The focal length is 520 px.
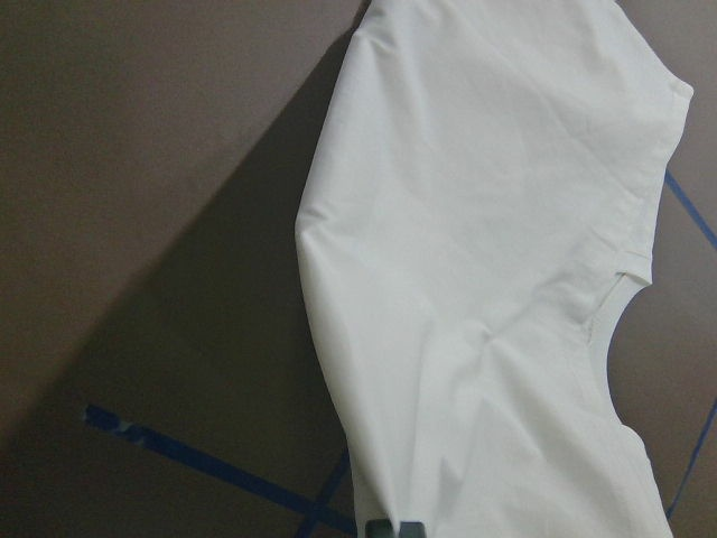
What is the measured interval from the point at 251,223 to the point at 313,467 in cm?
15.2

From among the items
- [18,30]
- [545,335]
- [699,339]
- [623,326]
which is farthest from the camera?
[699,339]

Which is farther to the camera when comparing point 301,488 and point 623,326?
point 623,326

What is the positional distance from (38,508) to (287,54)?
0.27m

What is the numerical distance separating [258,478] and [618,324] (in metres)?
0.33

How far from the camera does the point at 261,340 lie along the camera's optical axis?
0.30m

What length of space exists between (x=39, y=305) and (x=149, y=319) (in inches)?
1.94

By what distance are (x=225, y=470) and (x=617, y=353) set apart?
34.4cm

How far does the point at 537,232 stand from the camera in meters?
0.39

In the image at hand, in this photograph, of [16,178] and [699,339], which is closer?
[16,178]

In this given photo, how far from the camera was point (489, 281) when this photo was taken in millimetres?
359

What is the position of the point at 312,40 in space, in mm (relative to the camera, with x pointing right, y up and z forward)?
(-27, 134, 303)

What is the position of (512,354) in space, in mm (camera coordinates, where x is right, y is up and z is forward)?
(109, -58, 369)

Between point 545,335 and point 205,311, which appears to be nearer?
point 205,311

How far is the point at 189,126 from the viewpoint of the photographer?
27.6 centimetres

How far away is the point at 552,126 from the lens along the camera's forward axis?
0.39 m

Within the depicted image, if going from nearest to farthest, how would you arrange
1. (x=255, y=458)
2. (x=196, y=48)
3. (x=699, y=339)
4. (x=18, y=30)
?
(x=18, y=30) → (x=196, y=48) → (x=255, y=458) → (x=699, y=339)

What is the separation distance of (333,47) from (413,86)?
54mm

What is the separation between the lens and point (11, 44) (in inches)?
9.24

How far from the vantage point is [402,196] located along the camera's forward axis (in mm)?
312

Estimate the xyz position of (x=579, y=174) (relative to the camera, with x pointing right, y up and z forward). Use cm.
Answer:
(17.5, 7.7, 41.2)

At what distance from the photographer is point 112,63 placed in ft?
0.84

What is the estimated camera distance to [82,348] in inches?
10.02
